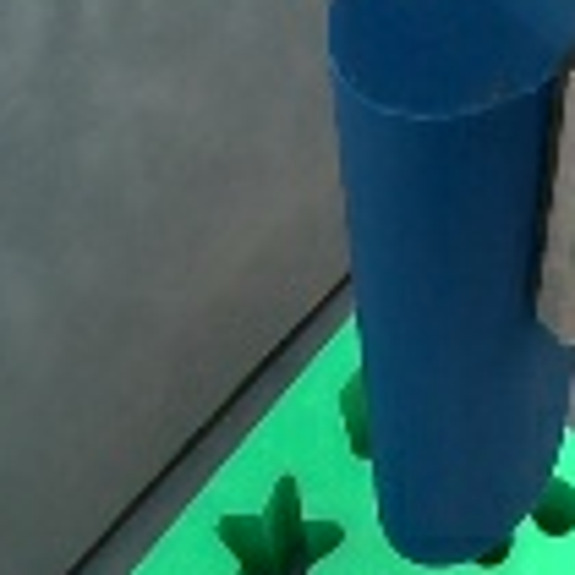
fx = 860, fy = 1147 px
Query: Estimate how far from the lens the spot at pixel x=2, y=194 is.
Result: It's about 41.7 centimeters away.
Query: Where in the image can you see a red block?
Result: No red block in view, so I can't say.
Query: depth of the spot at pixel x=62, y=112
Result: It's 42.8 centimeters away.
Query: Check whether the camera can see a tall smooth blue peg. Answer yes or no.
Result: Yes
